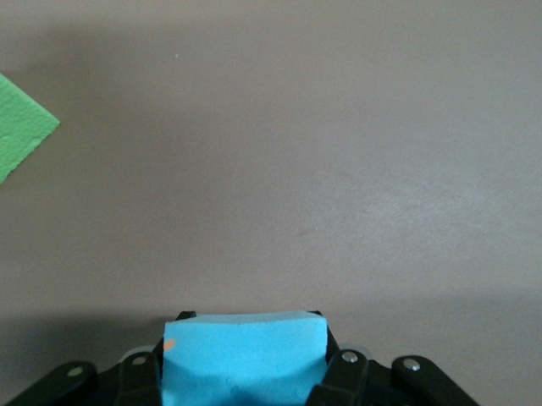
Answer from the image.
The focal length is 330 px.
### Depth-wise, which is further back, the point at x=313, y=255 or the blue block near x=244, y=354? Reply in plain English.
Checking the point at x=313, y=255 against the blue block near x=244, y=354, the farther from the camera turns out to be the point at x=313, y=255.

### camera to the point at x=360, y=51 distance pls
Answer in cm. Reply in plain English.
Relative to the camera, the point at x=360, y=51 sits at a depth of 21.7 cm.

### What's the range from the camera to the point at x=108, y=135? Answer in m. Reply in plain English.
The point at x=108, y=135 lies at roughly 0.202 m from the camera.

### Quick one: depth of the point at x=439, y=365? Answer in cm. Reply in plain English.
The camera is separated from the point at x=439, y=365 by 17.8 cm.

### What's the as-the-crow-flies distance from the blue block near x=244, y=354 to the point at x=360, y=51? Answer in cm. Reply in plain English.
The distance of the blue block near x=244, y=354 from the point at x=360, y=51 is about 19.8 cm.

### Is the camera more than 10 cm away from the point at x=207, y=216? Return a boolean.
true

